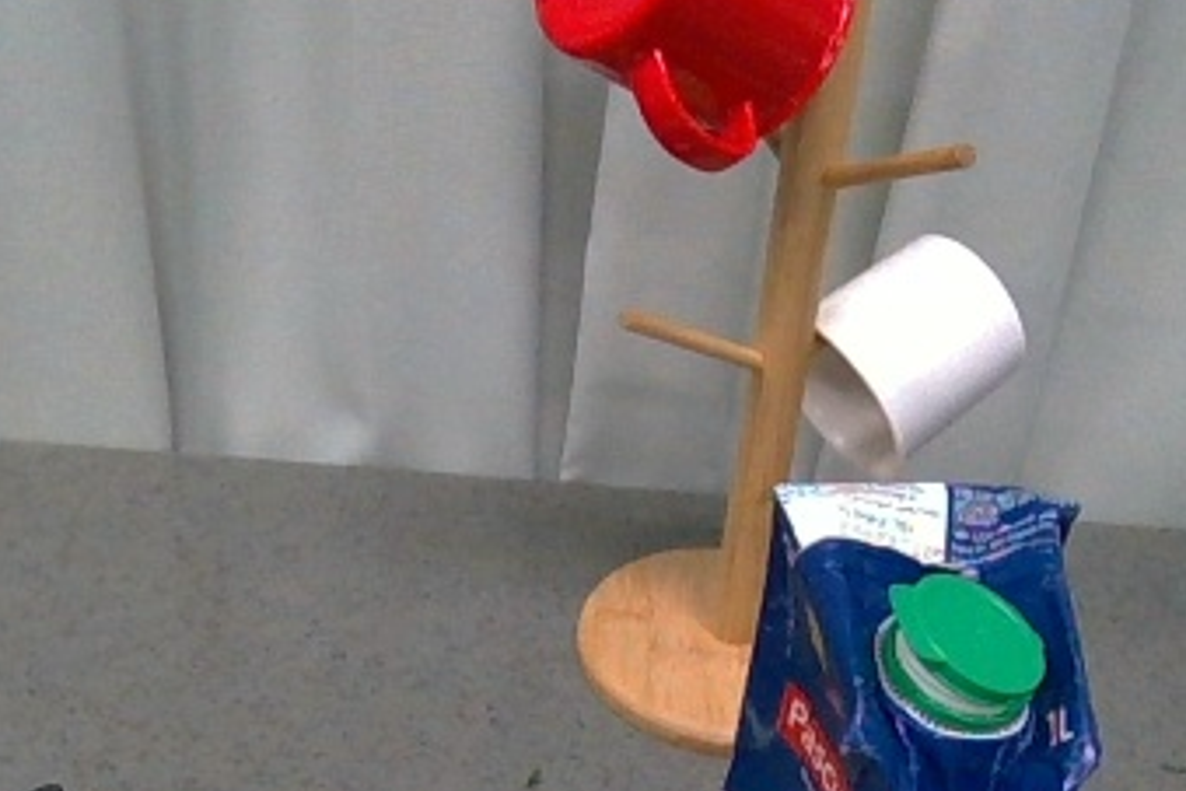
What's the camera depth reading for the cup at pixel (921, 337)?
About 0.506 m.
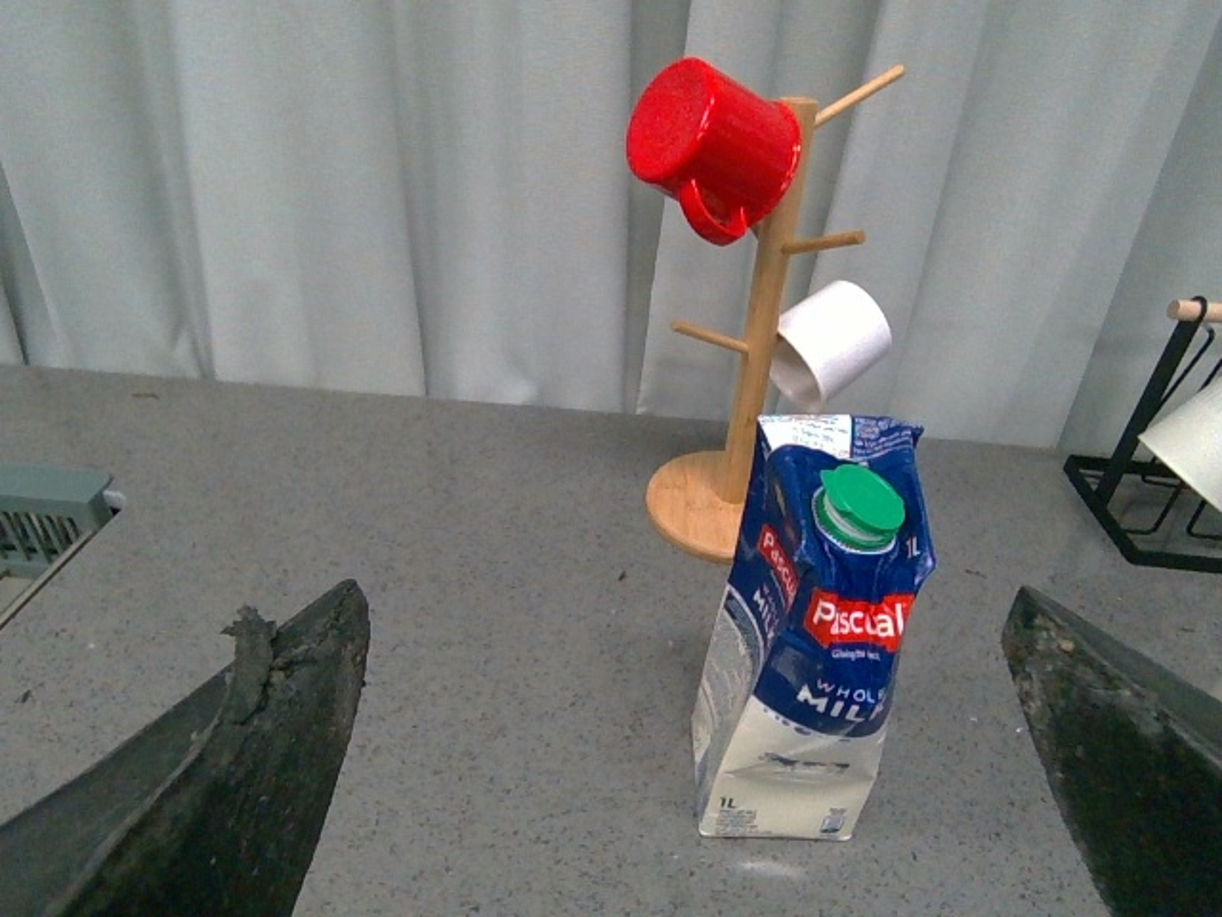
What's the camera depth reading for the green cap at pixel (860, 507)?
About 0.270 m.
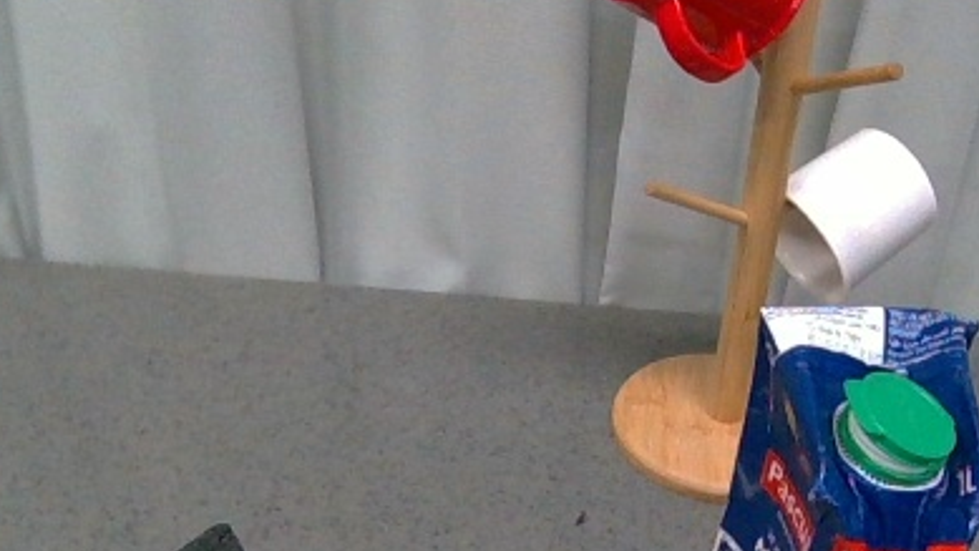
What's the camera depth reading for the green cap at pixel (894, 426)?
About 0.269 m.
